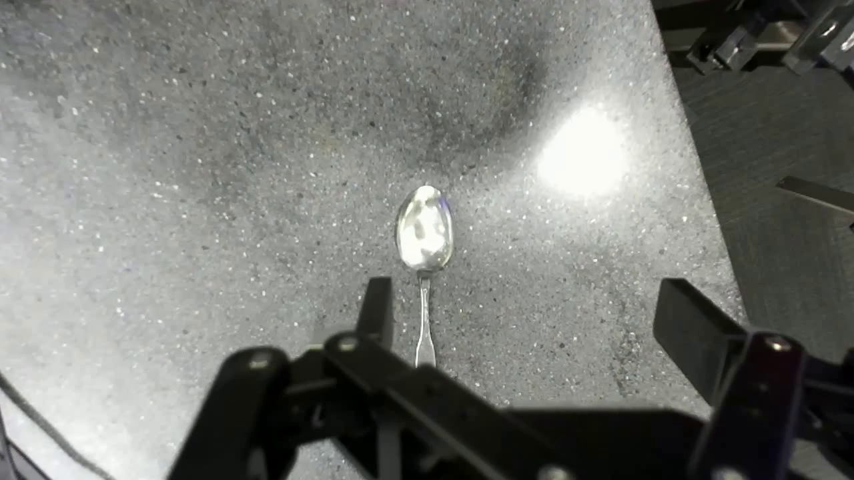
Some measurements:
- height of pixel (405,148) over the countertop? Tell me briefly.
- Pixel (405,148) is 0.000 metres above the countertop.
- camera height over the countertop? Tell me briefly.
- The lens's height over the countertop is 0.309 metres.
